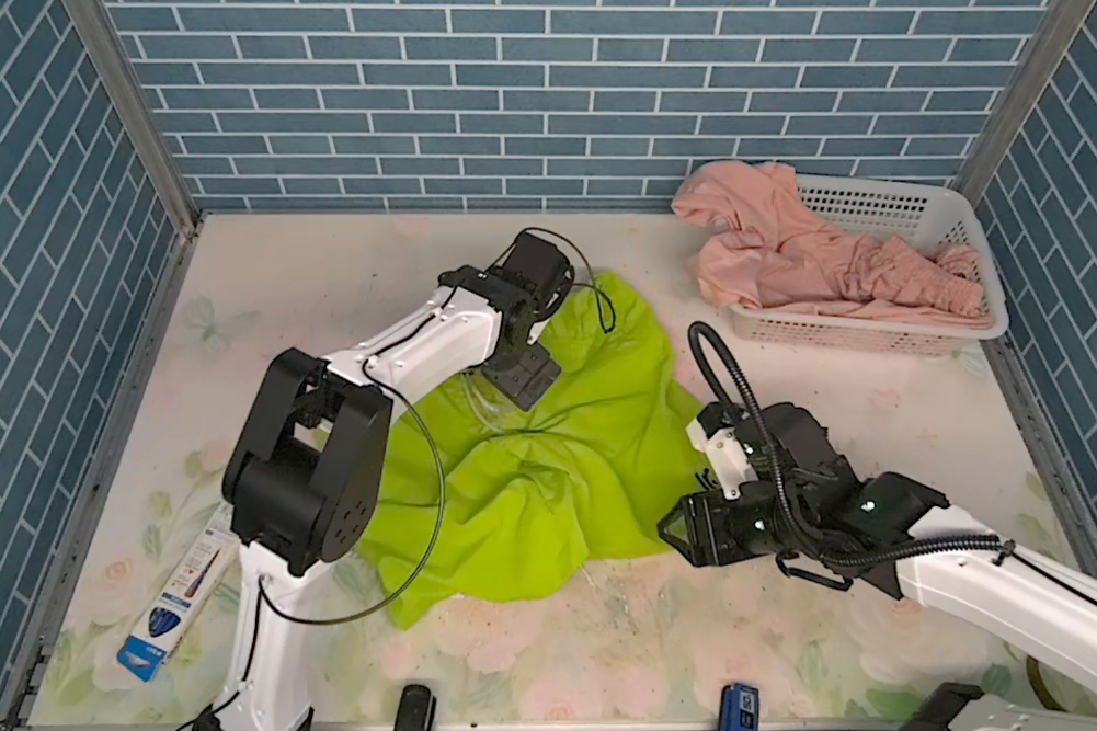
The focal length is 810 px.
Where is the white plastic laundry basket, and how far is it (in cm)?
(937, 216), 114.9 cm
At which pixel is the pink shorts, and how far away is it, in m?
(754, 243), 1.102 m
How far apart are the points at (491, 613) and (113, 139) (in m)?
0.80
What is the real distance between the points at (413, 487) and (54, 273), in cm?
49.5
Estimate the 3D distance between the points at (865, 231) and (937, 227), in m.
0.10
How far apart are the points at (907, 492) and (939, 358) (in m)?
0.52
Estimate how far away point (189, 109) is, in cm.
113.9
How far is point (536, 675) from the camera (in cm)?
82.2
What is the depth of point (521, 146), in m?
1.19
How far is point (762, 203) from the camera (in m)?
1.14
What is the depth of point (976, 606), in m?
0.54
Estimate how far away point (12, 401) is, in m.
0.88
